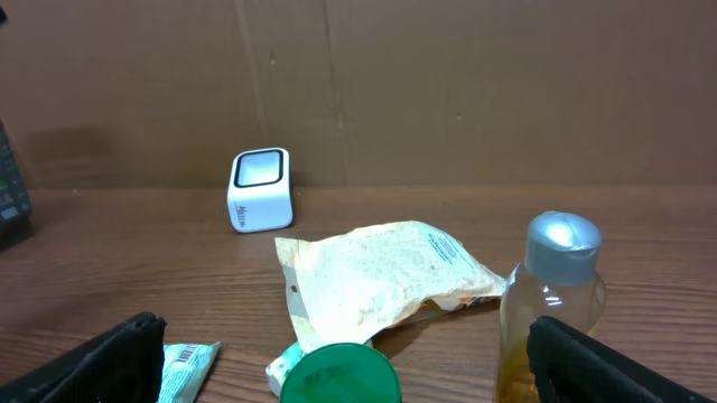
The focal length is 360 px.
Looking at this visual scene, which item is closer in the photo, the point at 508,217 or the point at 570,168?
the point at 508,217

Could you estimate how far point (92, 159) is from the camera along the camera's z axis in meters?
0.767

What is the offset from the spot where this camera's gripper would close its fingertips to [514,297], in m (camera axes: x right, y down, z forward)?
(0.081, 0.014, 0.089)

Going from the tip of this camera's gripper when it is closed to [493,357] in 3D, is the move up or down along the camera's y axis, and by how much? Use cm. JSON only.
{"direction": "down", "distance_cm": 9.4}

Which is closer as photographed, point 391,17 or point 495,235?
point 495,235

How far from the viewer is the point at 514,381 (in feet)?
0.635

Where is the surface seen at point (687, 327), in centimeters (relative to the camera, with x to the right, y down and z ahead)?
(28.0, 10.7, 30.4)

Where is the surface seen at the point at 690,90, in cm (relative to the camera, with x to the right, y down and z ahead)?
(44.9, -14.7, 48.1)

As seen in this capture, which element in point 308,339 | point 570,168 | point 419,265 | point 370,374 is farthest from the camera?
point 570,168

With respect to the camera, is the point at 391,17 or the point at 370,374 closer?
the point at 370,374

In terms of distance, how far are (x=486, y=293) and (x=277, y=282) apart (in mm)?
227

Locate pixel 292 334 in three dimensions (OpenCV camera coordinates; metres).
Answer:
(-0.059, 0.127, 0.343)

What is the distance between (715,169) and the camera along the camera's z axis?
51.6cm

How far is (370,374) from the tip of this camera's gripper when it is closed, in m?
0.121

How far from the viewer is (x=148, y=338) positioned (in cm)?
8.6

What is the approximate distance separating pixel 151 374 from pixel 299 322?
0.216m

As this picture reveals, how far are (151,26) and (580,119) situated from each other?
700 millimetres

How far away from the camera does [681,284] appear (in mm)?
349

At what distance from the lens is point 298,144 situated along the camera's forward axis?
2.112ft

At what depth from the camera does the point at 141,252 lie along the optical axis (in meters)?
0.513

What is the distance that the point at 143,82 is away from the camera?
2.158 ft

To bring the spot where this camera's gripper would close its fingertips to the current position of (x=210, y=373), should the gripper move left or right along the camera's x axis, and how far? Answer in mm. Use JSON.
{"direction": "left", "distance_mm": 125}

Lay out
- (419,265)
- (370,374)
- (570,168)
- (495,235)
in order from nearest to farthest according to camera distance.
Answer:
(370,374) → (419,265) → (495,235) → (570,168)

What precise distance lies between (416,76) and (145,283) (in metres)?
0.467

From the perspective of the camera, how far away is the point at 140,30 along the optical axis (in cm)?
61.6

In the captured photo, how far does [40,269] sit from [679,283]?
2.515ft

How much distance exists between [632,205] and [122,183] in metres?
0.924
